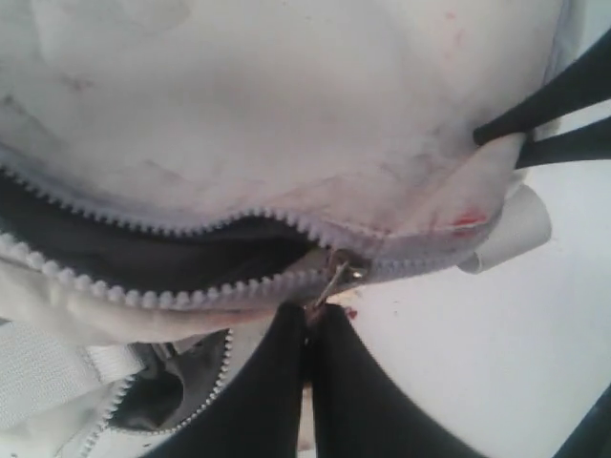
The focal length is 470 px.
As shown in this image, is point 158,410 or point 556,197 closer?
point 158,410

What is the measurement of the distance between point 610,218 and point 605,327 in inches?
3.60

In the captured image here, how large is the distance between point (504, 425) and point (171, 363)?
0.275 meters

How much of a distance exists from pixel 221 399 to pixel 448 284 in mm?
296

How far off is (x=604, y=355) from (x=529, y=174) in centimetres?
17.3

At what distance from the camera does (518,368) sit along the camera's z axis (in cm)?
36.6

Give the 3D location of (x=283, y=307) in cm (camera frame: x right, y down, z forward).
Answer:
(-0.5, 2.4, 11.2)

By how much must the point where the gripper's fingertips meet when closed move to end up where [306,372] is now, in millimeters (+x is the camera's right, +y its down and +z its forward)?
(-1, 5, -15)

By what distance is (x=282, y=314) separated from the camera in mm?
106

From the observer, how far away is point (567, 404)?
1.255ft

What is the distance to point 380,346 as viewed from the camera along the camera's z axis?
327mm

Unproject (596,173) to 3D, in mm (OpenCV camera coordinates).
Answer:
(238, -29, 387)

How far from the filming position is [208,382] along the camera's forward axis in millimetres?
220

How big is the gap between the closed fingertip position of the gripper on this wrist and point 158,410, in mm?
140

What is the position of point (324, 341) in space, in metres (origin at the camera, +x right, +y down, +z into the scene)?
(0.004, 0.027, 0.096)

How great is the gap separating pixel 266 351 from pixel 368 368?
1.9 cm

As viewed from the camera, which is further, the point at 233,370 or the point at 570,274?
the point at 570,274

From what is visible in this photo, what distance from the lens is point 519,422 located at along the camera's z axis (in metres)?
0.365

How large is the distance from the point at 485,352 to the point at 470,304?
0.039 meters

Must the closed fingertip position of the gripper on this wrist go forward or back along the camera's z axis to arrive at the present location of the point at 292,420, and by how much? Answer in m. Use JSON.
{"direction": "back", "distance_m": 0.047}

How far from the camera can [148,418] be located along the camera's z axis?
0.224 meters

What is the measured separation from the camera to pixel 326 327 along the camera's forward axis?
10.0 cm

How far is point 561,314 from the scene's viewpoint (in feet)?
1.249

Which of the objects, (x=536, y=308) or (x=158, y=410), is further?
(x=536, y=308)

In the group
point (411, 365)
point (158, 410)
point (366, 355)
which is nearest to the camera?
point (366, 355)

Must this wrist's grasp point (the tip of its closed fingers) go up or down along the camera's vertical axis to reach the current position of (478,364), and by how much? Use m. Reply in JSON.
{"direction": "down", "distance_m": 0.085}

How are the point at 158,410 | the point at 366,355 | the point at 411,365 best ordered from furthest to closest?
1. the point at 411,365
2. the point at 158,410
3. the point at 366,355
